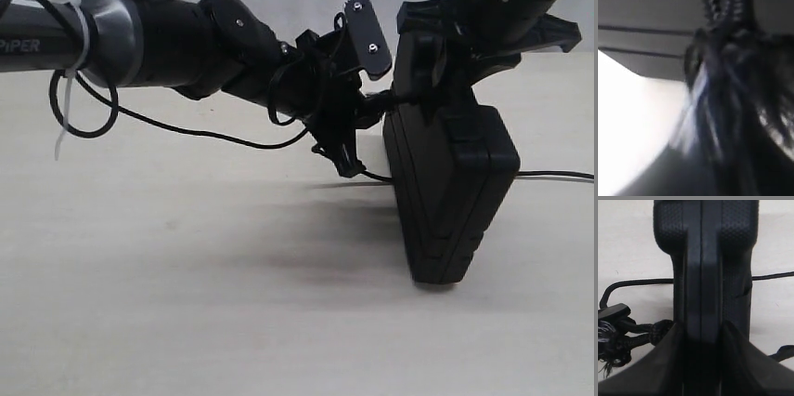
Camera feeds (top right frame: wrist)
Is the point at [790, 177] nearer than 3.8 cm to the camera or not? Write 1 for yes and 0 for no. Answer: 0
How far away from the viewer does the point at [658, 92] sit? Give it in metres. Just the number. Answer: 0.323
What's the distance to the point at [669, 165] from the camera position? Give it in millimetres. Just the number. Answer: 83
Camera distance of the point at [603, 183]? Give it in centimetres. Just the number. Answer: 31.6
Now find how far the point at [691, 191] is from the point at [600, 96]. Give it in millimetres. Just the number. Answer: 289
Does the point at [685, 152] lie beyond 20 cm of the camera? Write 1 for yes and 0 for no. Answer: 0
